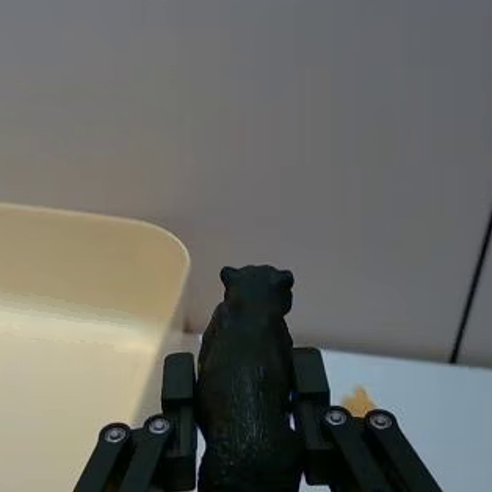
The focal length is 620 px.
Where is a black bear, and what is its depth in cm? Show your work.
Pixel: (253, 459)
Edge pixels: (198, 384), (291, 381)
Size in the image = √((291 − 198)² + (384 − 381)²) = 93 px
Real size ≈ 2.3 cm
Distance from the camera = focal length × real size ÷ size in the image = 620 × 2.3 ÷ 93 = 15.3 cm
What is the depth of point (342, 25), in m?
0.33
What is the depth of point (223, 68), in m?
0.34
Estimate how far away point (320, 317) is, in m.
0.42
